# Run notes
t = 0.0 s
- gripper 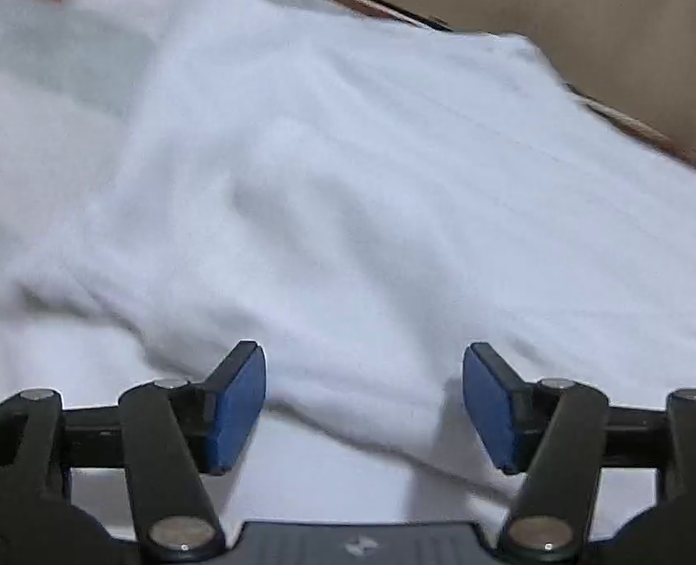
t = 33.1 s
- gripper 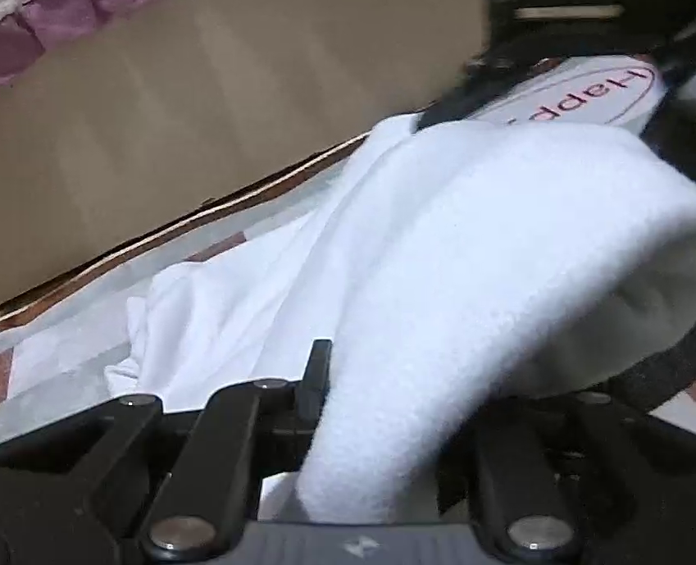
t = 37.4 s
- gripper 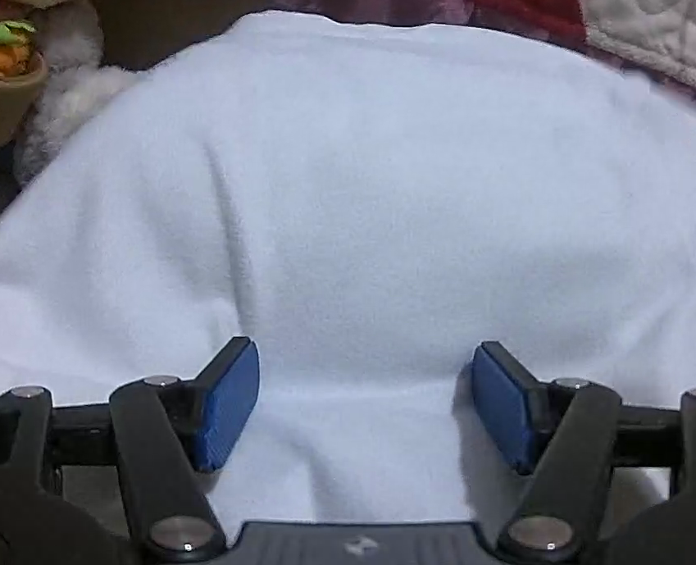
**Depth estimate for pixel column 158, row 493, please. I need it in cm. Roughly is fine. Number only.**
7

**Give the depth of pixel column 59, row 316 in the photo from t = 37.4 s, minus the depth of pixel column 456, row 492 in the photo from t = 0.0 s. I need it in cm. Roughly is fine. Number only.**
-3

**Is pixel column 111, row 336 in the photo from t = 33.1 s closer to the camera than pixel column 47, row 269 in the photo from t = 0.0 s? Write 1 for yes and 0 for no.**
0

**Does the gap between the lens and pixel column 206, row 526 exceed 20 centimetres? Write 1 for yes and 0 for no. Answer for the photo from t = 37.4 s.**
0

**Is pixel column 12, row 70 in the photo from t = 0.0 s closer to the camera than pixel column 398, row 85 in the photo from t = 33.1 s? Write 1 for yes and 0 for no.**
1

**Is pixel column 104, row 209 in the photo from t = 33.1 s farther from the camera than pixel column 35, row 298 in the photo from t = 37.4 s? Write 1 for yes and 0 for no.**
1

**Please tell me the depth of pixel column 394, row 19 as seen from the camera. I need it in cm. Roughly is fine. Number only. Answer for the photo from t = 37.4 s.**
42

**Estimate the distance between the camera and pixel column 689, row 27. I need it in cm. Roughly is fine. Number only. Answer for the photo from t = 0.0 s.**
31

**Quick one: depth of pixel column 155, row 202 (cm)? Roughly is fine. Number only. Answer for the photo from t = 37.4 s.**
16

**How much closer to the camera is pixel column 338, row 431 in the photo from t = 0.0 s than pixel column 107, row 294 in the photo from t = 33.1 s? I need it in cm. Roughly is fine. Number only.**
28

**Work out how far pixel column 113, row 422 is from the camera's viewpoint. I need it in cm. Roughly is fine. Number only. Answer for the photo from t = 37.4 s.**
9

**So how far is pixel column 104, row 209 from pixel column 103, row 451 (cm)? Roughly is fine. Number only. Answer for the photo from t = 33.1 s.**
44

